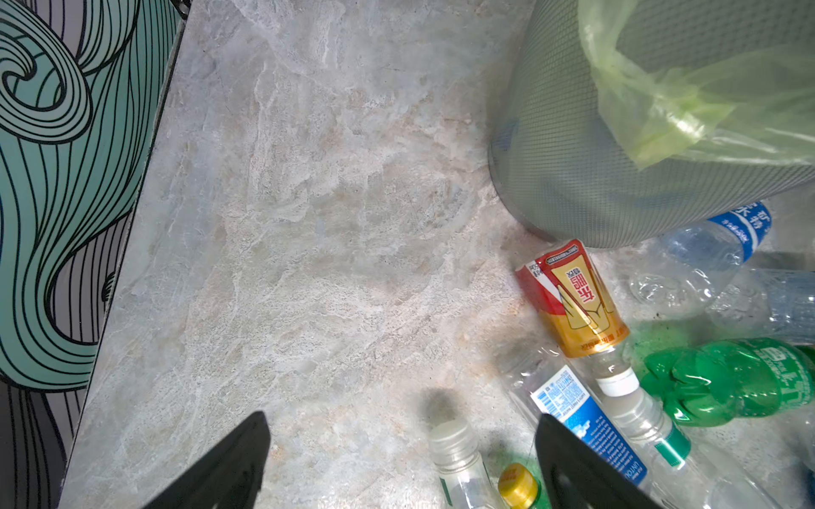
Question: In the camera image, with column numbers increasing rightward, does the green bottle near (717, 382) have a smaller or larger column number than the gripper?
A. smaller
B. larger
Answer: B.

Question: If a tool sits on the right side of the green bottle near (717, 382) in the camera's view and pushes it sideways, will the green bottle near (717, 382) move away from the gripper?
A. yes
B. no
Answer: B.

